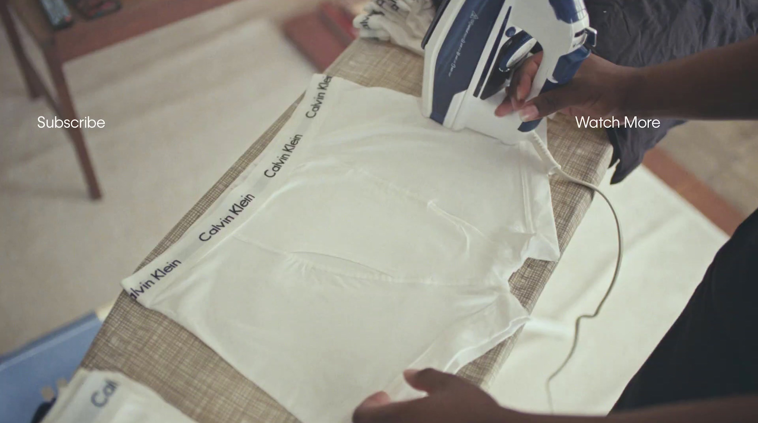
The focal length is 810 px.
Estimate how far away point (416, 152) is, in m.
1.063
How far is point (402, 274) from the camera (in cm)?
95.6
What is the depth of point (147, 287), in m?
0.939
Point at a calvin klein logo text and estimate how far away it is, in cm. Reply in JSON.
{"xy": [227, 218], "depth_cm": 99.0}
